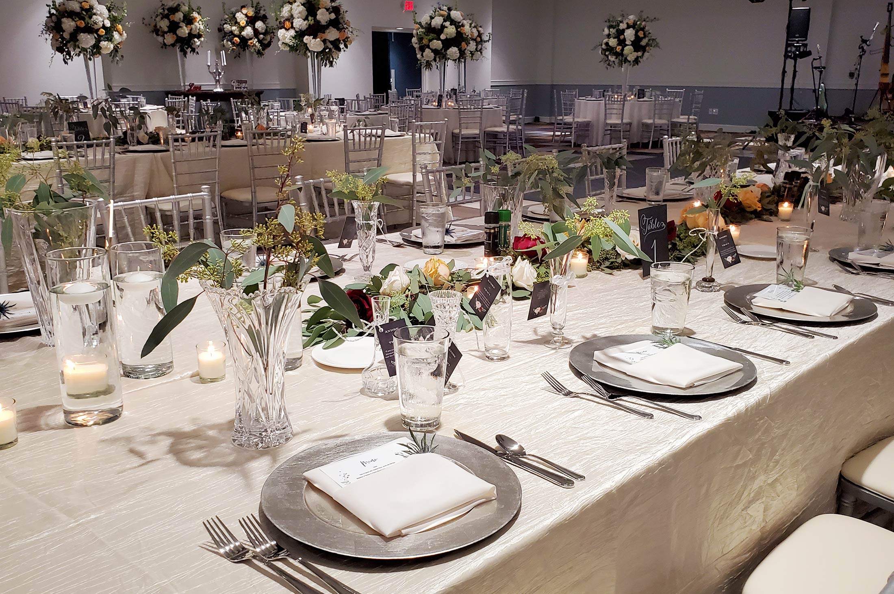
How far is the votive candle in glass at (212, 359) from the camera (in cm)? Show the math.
Edge pixels: (210, 340), (210, 382)
True size across the line of sight ≈ 7.4 cm
Size in pixels = 382 - 340 = 42 px
Focal length ≈ 750 px
Depth = focal length × true size / size in pixels = 750 × 7.4 / 42 = 132.1 cm
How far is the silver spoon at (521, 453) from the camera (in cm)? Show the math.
Edge pixels: (495, 436), (580, 480)
True size across the line of sight ≈ 13.7 cm
Size in pixels = √((580 - 495)² + (480 - 436)²) = 96 px
Depth = focal length × true size / size in pixels = 750 × 13.7 / 96 = 107.0 cm
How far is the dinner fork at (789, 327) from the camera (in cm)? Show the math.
Edge pixels: (740, 309), (836, 338)
True size across the line of sight ≈ 22.3 cm
Size in pixels = √((836 - 740)² + (338 - 309)²) = 100 px
Depth = focal length × true size / size in pixels = 750 × 22.3 / 100 = 167.2 cm
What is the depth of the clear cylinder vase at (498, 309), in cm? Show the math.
Edge pixels: (501, 256), (495, 360)
True size across the line of sight ≈ 20.3 cm
Size in pixels = √((501 - 495)² + (360 - 256)²) = 104 px
Depth = focal length × true size / size in pixels = 750 × 20.3 / 104 = 146.4 cm
